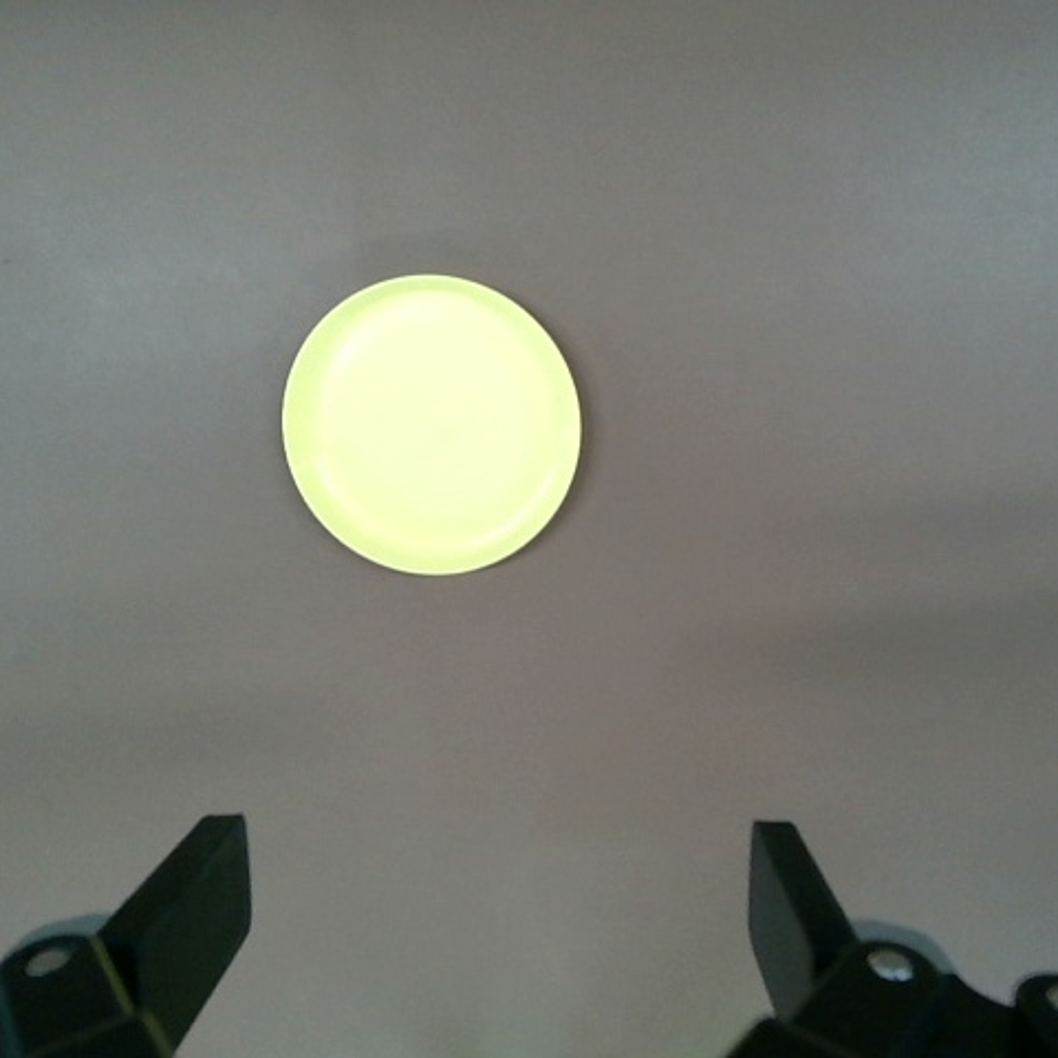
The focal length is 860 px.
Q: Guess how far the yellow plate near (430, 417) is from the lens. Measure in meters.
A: 0.535 m
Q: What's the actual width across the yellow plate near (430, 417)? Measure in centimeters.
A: 18.4 cm
